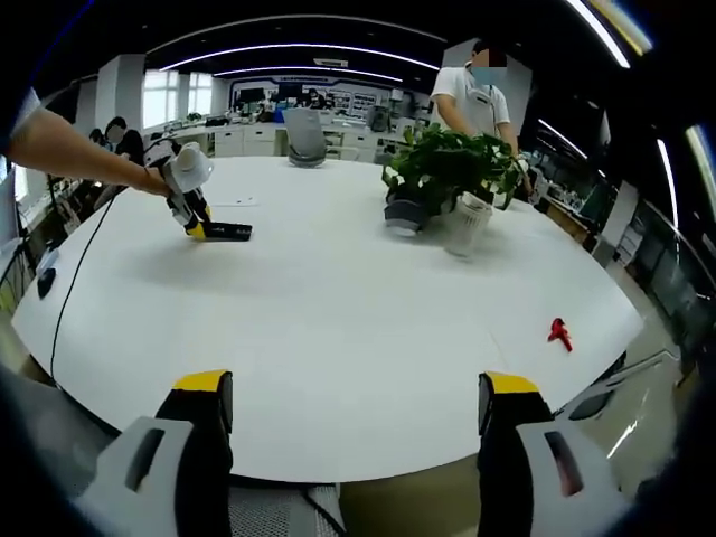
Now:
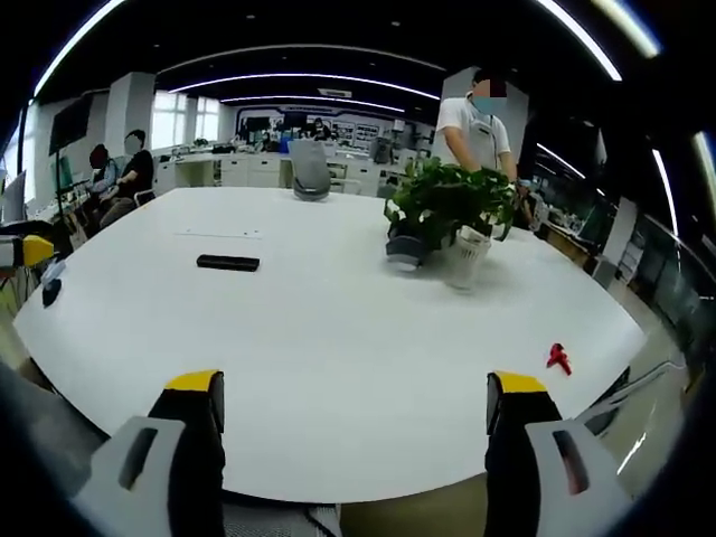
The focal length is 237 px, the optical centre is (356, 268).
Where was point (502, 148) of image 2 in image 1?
[502, 118]
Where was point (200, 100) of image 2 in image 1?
[192, 75]
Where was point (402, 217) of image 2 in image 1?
[400, 182]
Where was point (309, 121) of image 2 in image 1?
[304, 91]
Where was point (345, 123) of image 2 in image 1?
[341, 92]
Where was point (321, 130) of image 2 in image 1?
[316, 99]
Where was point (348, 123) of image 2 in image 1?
[345, 92]
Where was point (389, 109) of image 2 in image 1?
[388, 78]
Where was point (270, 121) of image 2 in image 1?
[264, 92]
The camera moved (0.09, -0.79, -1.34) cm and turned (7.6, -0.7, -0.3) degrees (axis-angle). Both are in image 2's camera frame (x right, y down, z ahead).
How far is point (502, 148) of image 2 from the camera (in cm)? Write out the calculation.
Same point in image 1: (502, 118)
Lens distortion: too large to triangulate
Depth by eye: about 101.8 cm
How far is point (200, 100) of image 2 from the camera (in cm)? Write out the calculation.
Same point in image 1: (192, 75)
Lens distortion: too large to triangulate
Depth by eye: about 345.2 cm
